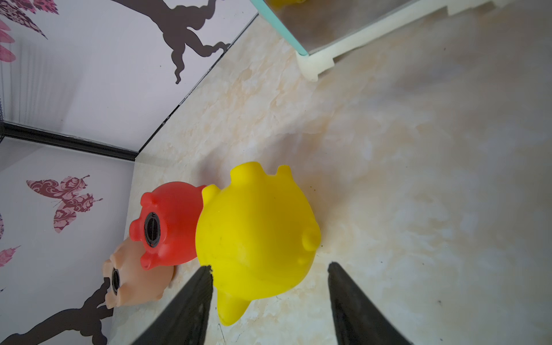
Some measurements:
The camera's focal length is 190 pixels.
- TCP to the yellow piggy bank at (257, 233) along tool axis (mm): 37
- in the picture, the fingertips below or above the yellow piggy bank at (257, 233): below
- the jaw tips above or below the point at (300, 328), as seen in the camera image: above
